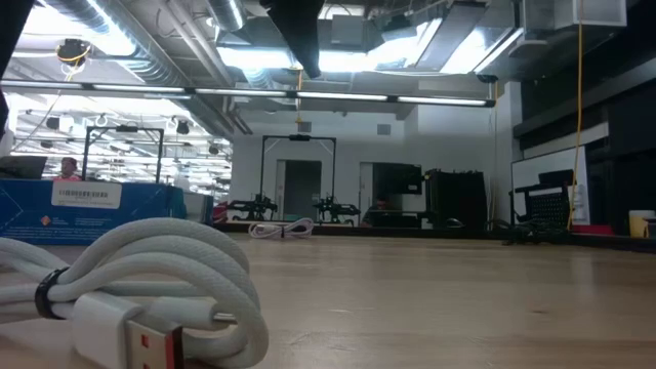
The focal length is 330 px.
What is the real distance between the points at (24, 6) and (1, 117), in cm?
12.9
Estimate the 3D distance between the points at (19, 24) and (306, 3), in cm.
34.1
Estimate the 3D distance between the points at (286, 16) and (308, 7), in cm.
2.3
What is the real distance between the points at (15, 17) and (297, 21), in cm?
32.6
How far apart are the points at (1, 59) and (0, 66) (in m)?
0.007
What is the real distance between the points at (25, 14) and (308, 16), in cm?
33.3
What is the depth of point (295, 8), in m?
0.317
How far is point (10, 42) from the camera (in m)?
0.380
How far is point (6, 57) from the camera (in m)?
0.382
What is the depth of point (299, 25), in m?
0.334
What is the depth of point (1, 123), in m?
0.388
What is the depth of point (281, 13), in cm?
32.0
